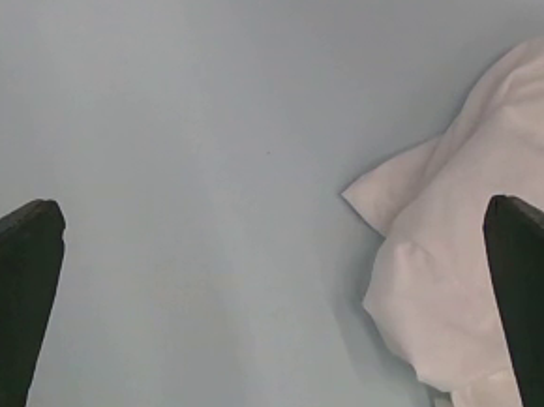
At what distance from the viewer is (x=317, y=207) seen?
42.0 centimetres

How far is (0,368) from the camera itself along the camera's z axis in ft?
0.393

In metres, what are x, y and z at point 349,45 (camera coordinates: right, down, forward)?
(0.050, -0.100, 0.458)

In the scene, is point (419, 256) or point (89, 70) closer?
point (419, 256)

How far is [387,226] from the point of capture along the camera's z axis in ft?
1.374

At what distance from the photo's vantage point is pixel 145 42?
43.4 centimetres

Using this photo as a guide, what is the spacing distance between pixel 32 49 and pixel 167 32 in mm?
79

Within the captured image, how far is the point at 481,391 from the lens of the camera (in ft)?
1.239

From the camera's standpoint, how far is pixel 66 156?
1.328 feet

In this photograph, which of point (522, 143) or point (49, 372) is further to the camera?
point (522, 143)

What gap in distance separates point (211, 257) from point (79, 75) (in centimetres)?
13.1

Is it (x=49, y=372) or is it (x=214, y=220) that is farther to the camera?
(x=214, y=220)

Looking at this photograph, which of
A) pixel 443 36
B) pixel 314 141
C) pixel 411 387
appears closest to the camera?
pixel 411 387

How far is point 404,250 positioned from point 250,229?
0.085 m

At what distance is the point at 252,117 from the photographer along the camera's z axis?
0.431 m

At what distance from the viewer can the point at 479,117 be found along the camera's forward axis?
44.2cm

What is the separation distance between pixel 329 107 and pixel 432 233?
10.3 centimetres

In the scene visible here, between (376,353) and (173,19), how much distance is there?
0.229 metres

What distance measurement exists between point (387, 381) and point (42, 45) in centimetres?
27.1

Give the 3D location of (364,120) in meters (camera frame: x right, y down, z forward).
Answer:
(0.056, -0.050, 0.442)

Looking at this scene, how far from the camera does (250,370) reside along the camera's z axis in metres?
0.386

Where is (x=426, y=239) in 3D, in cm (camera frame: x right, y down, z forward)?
(8.1, 1.8, 38.8)

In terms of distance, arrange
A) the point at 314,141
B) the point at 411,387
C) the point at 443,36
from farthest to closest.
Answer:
the point at 443,36
the point at 314,141
the point at 411,387
